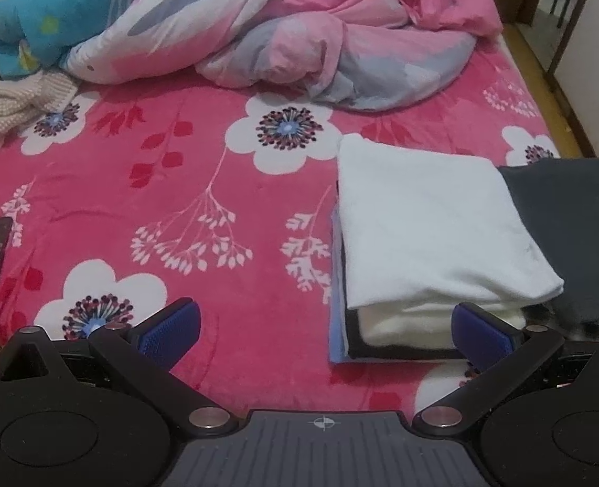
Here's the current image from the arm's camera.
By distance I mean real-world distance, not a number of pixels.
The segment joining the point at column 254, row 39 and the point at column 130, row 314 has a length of 58.0 centimetres.
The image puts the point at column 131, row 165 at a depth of 73.6 centimetres.
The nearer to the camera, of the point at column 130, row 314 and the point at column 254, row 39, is the point at column 130, row 314.
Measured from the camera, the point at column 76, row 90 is 85.2 centimetres away.
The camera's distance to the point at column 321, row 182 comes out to 71.1 centimetres.
